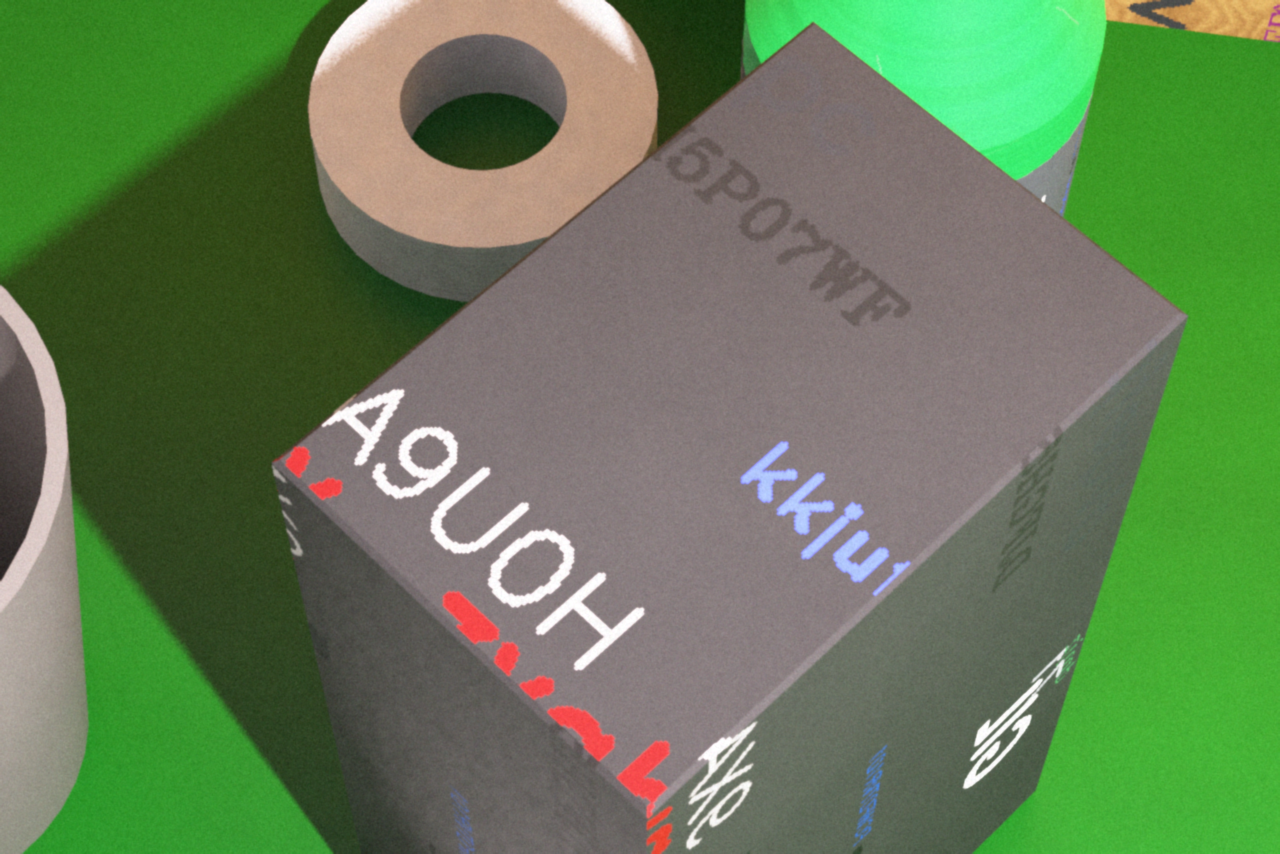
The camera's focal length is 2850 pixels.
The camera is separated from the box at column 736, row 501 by 13.5 in.
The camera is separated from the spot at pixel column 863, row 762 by 15.1 in.
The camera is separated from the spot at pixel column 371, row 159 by 21.1 in.
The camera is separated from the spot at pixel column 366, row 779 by 16.6 in.
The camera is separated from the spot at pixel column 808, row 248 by 14.2 in.
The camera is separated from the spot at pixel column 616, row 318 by 14.0 in.
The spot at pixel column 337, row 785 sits 19.4 in from the camera.
